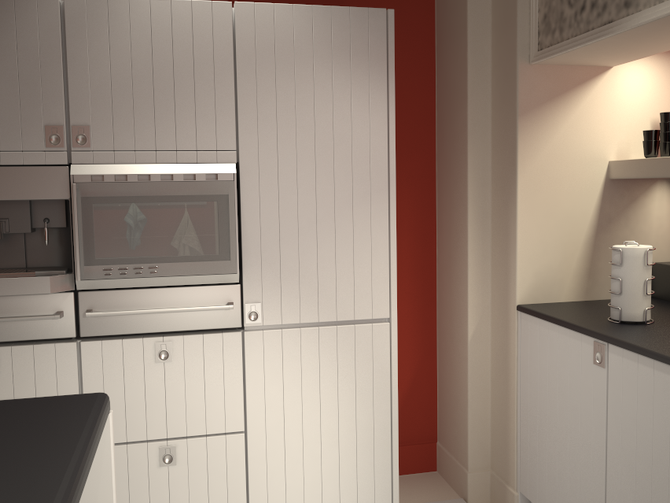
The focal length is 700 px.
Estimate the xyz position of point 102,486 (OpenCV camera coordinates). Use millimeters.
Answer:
(-594, 599, 1800)

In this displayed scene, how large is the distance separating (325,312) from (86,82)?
128cm

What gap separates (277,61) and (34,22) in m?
0.90

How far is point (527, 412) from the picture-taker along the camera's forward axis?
3060 millimetres

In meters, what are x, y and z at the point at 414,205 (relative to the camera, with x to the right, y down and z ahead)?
(0.42, -0.25, 3.70)

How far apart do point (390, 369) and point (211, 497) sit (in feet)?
2.96

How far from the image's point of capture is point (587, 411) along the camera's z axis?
2585 mm

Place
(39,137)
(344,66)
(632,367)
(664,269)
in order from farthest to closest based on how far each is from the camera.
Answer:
(664,269) > (344,66) > (39,137) > (632,367)

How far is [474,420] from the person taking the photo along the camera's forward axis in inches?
134

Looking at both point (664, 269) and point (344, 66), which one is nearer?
point (344, 66)

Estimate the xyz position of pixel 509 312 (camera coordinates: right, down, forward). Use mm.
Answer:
(800, 281, 3174)

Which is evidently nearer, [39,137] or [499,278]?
[39,137]

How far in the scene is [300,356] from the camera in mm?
2884

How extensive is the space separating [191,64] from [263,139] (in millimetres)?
393

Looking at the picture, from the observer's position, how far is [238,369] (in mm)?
2834

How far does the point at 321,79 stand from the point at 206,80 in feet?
1.49

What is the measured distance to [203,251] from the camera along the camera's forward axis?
274cm

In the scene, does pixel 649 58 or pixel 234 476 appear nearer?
pixel 234 476

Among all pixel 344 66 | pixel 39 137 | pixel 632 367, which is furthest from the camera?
pixel 344 66

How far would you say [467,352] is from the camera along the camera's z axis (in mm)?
3381

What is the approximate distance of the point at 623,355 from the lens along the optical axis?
7.73ft

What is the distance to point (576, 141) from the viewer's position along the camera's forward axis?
122 inches

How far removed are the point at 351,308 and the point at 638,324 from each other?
3.67ft
